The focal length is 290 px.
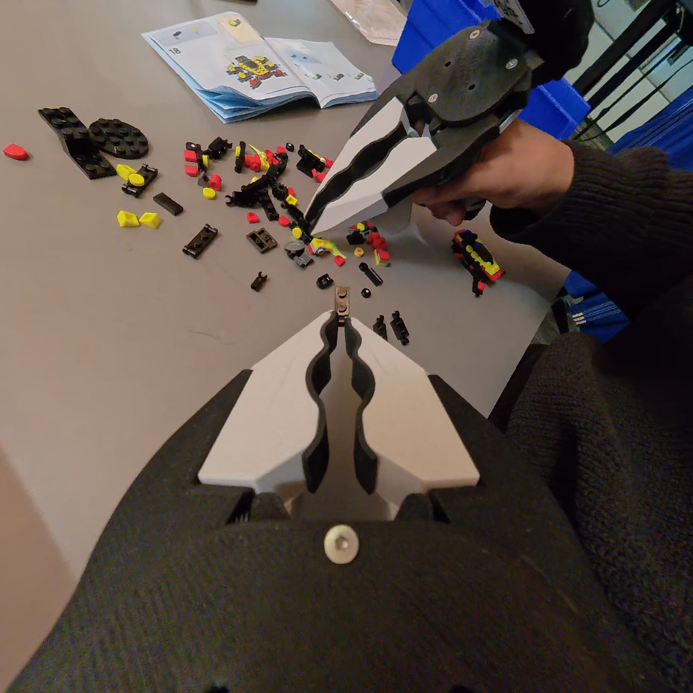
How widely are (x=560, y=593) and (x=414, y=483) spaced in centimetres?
2.8

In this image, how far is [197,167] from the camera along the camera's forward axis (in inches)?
8.37

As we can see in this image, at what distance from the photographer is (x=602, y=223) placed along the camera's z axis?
24.4 cm

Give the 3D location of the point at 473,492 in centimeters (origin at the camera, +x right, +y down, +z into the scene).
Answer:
(2.7, 3.1, 6.3)

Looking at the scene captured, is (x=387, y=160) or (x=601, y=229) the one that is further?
(x=601, y=229)

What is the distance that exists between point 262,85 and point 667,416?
395 mm

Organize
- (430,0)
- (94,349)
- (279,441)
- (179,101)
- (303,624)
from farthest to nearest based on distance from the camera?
(430,0) → (179,101) → (94,349) → (279,441) → (303,624)

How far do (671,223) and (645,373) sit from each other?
0.135 m

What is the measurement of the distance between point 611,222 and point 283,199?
273mm

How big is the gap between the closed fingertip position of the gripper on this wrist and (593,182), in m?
0.238

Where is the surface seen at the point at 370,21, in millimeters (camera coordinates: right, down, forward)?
(40, -548, 490)

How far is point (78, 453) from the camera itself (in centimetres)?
12.7

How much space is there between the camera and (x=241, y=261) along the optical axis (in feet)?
0.659

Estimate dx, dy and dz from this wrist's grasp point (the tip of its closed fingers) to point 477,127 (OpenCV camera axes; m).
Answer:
(0.075, -0.112, 0.015)

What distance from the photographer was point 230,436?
0.242 ft

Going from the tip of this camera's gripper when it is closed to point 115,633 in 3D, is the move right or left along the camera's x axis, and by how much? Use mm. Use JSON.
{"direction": "left", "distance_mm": 32}

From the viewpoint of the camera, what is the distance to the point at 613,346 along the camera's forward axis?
0.250 meters

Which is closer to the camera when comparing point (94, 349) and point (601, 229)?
point (94, 349)

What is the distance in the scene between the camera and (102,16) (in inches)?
9.28

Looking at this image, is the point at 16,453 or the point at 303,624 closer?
the point at 303,624

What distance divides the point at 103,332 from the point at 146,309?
0.023m

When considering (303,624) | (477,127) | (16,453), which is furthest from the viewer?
(477,127)

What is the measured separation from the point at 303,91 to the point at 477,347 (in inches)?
11.80

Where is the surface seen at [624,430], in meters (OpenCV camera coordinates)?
(0.169, 0.051, 0.176)

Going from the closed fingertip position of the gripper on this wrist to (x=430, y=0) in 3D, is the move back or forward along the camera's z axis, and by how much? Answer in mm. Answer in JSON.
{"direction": "forward", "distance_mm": 236}

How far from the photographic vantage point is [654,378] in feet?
0.639

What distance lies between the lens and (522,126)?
8.06 inches
